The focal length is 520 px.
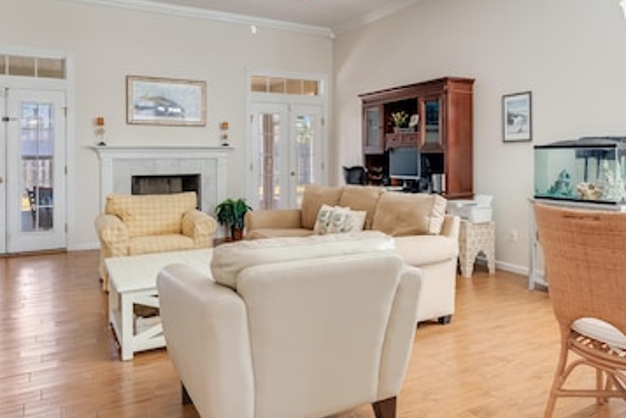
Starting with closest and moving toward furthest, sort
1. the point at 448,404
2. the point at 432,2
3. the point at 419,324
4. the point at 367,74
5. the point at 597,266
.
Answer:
the point at 597,266
the point at 448,404
the point at 419,324
the point at 432,2
the point at 367,74

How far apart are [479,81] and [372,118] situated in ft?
5.95

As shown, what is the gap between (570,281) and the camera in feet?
6.67

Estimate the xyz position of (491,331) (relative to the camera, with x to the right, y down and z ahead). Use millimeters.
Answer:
(1252, 836, 3576)

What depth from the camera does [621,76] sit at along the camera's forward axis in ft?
13.1

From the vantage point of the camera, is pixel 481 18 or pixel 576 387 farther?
pixel 481 18

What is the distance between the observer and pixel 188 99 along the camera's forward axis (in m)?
7.34

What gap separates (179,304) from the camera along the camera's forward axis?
211 cm

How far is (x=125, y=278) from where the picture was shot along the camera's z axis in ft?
11.4

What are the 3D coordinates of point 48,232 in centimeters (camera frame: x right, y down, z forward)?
(-326, 26, 678)

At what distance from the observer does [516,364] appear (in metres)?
3.01

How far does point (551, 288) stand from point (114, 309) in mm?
2720

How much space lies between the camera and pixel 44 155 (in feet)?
21.9

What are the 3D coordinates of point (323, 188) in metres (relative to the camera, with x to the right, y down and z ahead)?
(0.13, -0.23, 5.56)

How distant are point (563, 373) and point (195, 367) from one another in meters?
1.51

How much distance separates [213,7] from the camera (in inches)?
280

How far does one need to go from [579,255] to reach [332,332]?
1014mm

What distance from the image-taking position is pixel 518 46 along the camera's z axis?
4927 mm

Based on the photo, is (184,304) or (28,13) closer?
(184,304)

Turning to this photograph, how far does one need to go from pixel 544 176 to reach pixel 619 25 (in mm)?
1431

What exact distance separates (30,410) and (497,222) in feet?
14.2

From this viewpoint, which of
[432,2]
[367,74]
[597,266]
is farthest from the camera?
[367,74]

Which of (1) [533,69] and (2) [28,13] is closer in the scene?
(1) [533,69]
